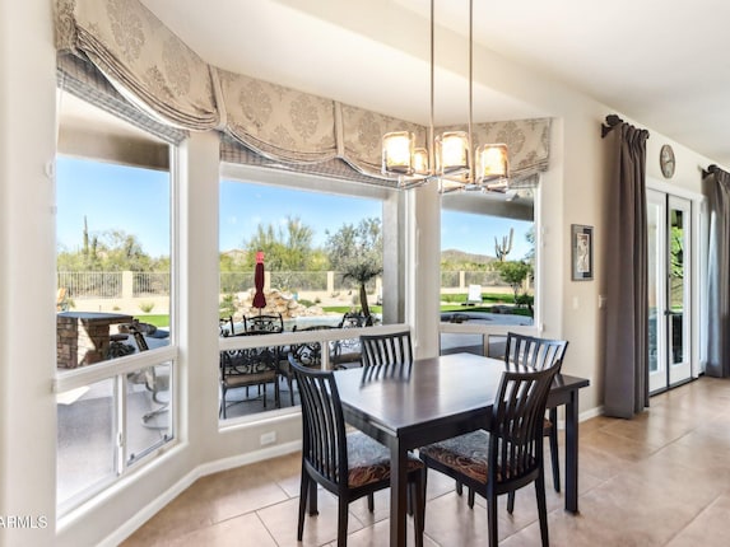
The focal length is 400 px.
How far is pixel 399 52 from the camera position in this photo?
8.51ft

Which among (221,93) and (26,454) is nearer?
(26,454)

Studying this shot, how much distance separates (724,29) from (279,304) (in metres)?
3.80

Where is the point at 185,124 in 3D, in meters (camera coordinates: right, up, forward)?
(-1.08, 0.90, 2.38)

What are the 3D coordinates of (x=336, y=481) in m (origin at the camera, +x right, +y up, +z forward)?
(-0.13, -0.98, 1.87)

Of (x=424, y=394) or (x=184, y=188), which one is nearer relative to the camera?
(x=424, y=394)

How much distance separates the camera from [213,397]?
9.32ft

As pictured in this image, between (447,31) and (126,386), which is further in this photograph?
(447,31)

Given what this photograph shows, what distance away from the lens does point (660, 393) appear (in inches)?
187

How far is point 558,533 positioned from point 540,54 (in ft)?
10.8

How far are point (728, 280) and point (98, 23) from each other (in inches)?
297

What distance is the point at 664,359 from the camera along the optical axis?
16.1ft

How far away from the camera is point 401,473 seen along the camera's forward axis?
1.72m

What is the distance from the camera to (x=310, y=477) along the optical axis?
209 cm

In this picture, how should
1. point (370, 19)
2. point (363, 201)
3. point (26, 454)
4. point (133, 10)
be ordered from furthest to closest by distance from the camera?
point (363, 201) → point (370, 19) → point (133, 10) → point (26, 454)

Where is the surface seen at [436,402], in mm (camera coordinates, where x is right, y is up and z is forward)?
(356, -647, 1988)

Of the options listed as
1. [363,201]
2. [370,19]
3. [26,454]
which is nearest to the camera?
[26,454]

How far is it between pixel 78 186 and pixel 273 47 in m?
1.41

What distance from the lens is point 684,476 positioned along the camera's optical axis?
9.14 ft

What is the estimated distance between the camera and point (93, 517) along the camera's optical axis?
1.98 meters

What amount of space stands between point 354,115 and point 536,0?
1491mm

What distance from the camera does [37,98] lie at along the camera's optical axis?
1.65m

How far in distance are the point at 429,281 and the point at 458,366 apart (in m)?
1.28
